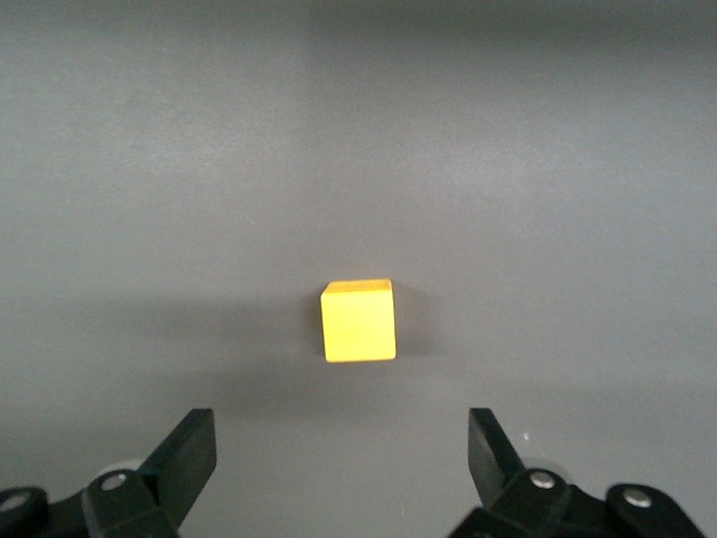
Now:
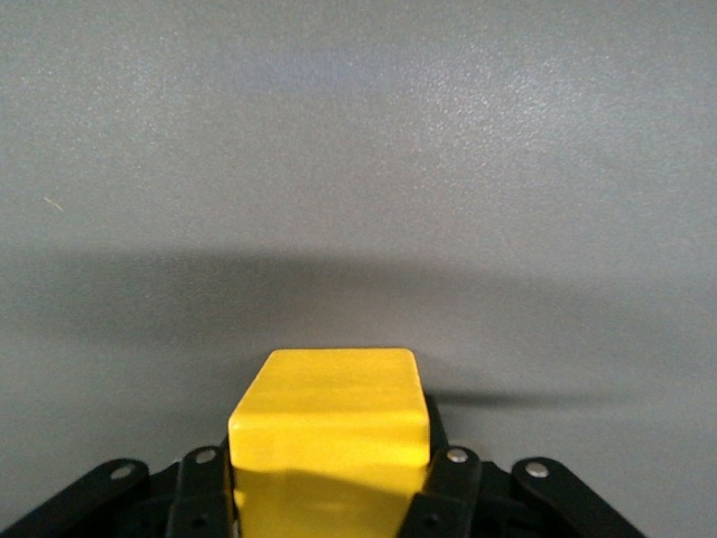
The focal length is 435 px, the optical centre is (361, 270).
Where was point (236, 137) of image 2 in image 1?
[326, 191]
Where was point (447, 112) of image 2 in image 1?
[414, 179]
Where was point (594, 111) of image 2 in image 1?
[477, 177]
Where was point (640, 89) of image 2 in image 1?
[495, 168]
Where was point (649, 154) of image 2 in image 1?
[501, 195]
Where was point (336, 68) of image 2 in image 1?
[368, 163]
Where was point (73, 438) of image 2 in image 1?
[250, 326]
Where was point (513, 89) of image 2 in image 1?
[442, 169]
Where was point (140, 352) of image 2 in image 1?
[282, 285]
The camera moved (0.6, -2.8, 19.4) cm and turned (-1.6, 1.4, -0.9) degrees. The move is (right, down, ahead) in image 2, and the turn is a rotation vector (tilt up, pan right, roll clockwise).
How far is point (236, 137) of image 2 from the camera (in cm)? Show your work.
In image 1: (326, 191)
Lens distortion: small
Without the rotation = (326, 191) rotated by (1.6, -1.4, 0.9) degrees = (316, 178)
Disparity in x = 316 - 236 = 80 px
Pixels from centre = 316 - 361 = -45 px
Depth = (focal length * move right - pixels from centre * move ahead) / disparity = (435 * 0.6 - (-45) * 19.4) / 80 = (261 - (-873)) / 80 = 1134 / 80 = 14.2 cm
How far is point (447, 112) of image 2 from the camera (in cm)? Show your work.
In image 1: (414, 179)
Lens distortion: small
Without the rotation = (414, 179) rotated by (1.6, -1.4, 0.9) degrees = (405, 167)
Disparity in y = 167 - 112 = 55 px
Pixels from centre = 167 - 270 = -103 px
Depth = (focal length * move down - pixels from centre * move ahead) / disparity = (435 * (-2.8) - (-103) * 19.4) / 55 = (-1218 - (-1998.2)) / 55 = 780.2 / 55 = 14.2 cm
